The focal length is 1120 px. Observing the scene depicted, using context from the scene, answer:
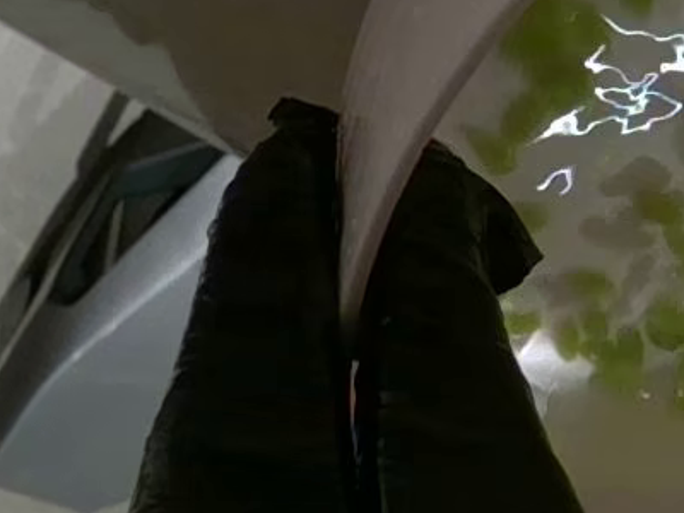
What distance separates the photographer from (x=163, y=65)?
148 millimetres

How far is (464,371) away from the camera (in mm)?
98

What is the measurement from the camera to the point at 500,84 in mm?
146

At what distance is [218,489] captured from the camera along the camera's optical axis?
8.5 centimetres

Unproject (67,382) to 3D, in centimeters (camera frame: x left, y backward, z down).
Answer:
(24.5, -96.3, 11.2)

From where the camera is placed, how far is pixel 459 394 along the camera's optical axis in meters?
0.10

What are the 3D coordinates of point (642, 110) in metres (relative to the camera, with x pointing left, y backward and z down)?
(-0.040, -0.156, -0.020)

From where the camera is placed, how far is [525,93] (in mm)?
149

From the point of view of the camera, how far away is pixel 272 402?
0.09m

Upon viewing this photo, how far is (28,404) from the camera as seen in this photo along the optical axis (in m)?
0.97

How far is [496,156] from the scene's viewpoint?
155 millimetres

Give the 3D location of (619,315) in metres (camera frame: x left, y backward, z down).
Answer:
(-0.041, -0.175, 0.009)
